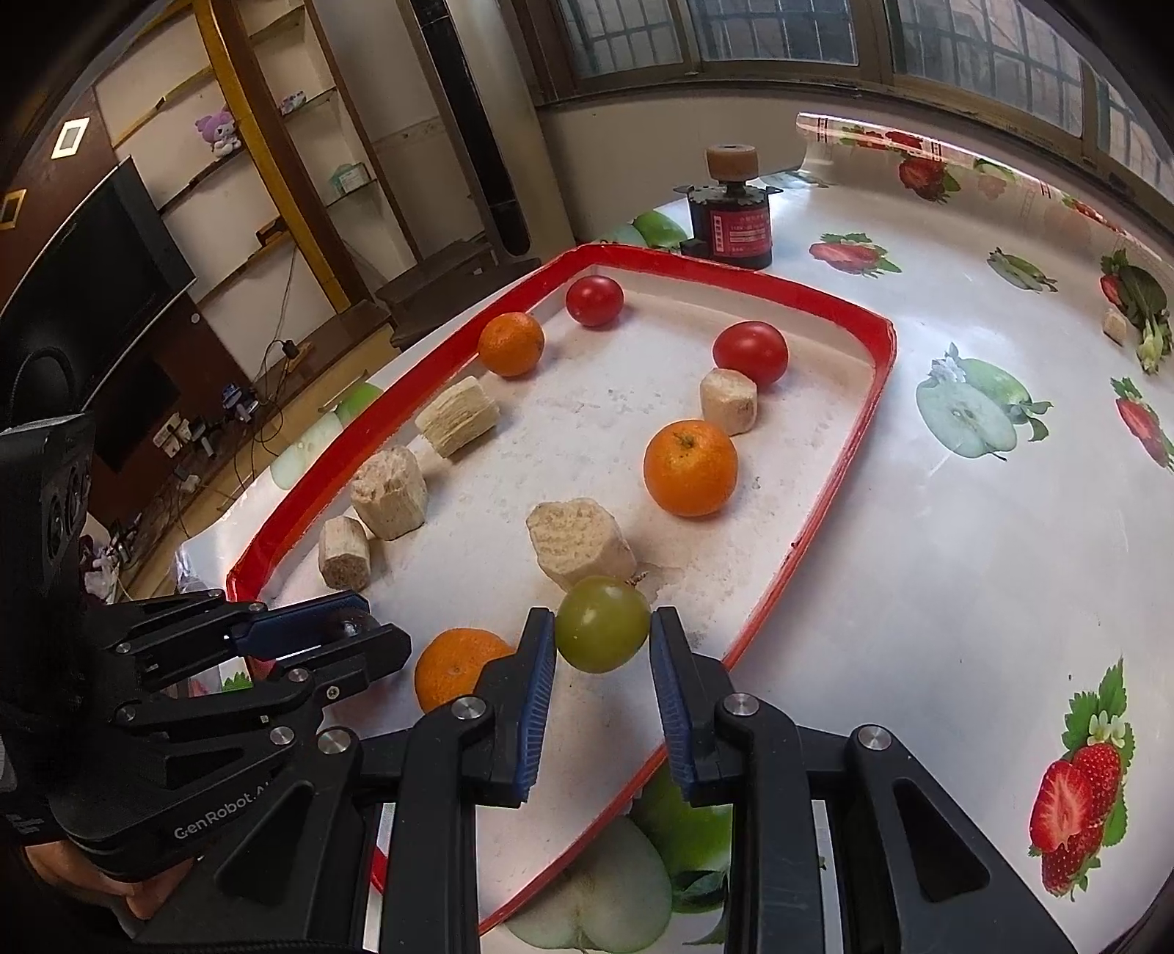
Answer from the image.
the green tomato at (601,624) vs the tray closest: green tomato
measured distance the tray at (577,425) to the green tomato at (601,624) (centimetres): 12
